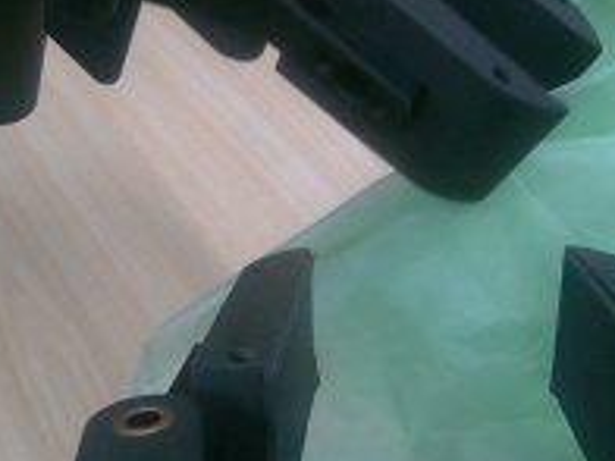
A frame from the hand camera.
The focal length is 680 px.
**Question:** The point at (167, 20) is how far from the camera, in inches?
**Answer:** Approx. 16.5 inches

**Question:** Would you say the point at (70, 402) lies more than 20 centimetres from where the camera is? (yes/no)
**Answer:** Yes

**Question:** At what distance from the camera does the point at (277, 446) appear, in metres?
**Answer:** Approx. 0.073 metres

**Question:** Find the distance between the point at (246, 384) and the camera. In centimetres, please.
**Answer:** Approx. 7.0 centimetres

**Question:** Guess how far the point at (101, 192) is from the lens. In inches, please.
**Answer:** Approx. 13.9 inches

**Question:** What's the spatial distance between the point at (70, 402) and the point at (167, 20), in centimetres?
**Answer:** Approx. 23.5 centimetres

